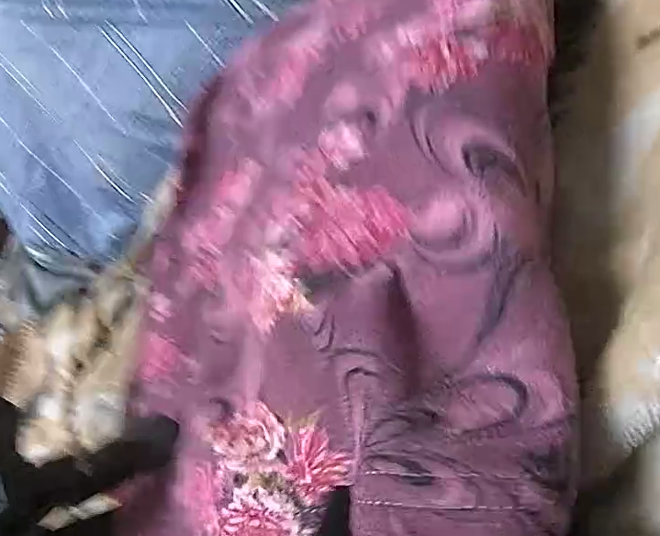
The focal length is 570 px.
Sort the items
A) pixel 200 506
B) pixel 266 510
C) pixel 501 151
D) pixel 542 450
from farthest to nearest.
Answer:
pixel 200 506, pixel 266 510, pixel 501 151, pixel 542 450

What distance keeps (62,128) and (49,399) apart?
29.4cm

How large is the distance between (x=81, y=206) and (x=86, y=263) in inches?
3.11

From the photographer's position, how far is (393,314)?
0.370ft

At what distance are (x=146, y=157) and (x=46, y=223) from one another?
22.3 centimetres

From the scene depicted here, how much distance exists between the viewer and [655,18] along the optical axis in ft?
0.459

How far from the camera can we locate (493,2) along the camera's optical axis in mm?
139

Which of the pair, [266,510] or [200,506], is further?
[200,506]

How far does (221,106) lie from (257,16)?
0.541 ft

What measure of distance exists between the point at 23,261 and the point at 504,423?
32.38 inches

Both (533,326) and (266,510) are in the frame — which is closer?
(533,326)

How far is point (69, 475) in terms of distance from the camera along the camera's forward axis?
0.653 feet

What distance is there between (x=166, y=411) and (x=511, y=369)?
6.65 inches

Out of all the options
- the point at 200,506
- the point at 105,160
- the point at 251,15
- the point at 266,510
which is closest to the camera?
the point at 266,510

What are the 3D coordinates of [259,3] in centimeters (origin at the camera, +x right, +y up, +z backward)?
(-6.1, 20.1, -39.5)

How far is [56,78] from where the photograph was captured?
0.534m

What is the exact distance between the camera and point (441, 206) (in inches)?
4.64

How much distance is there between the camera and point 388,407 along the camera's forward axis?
0.103 m

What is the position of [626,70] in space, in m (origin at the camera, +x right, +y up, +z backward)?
(0.084, 0.062, -0.144)

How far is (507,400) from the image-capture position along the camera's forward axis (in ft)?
0.308

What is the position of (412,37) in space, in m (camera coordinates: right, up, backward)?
(0.021, 0.068, -0.153)

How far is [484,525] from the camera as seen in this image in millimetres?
83

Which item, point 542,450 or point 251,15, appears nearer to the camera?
point 542,450
